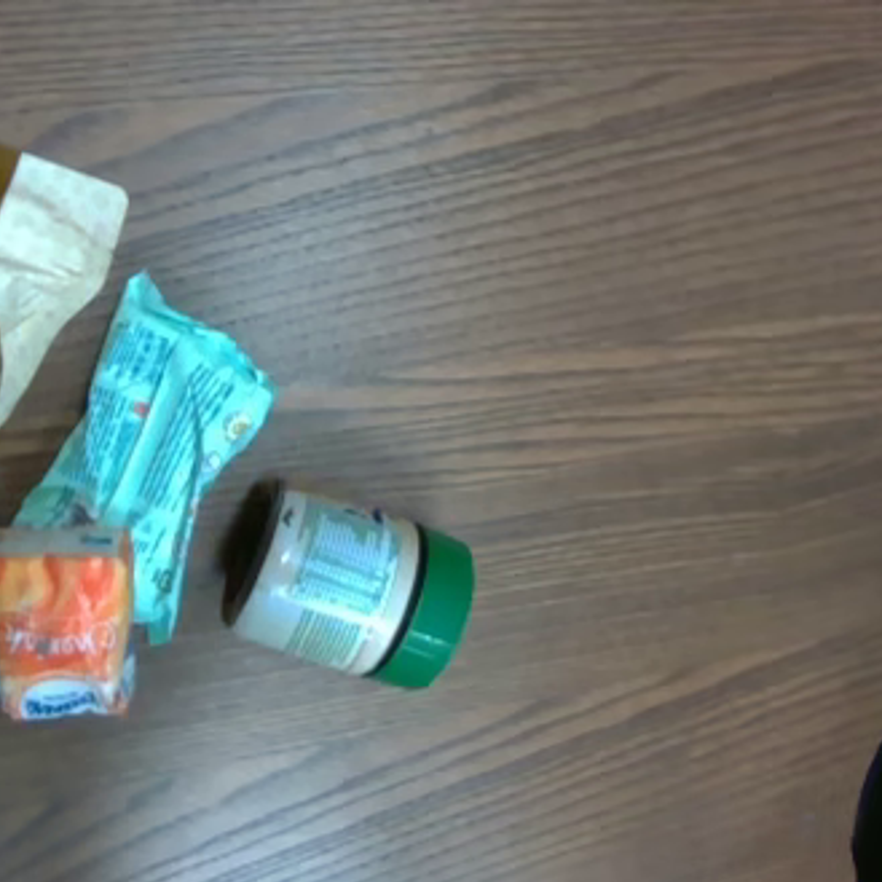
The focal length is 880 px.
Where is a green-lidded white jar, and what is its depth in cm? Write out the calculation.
Pixel: (352, 588)
Opposite edges: (249, 555), (463, 623)
Span in the image = sqrt((463 - 249)^2 + (623 - 555)^2) = 225 px
Actual span: about 8.6 cm
Distance = focal length * actual span / span in the image = 880 * 8.6 / 225 = 33.6 cm
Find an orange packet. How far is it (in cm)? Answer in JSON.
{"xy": [60, 572], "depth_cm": 31.8}
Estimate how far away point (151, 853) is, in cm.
38.7
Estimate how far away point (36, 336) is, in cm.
34.3
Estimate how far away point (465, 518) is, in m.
0.400
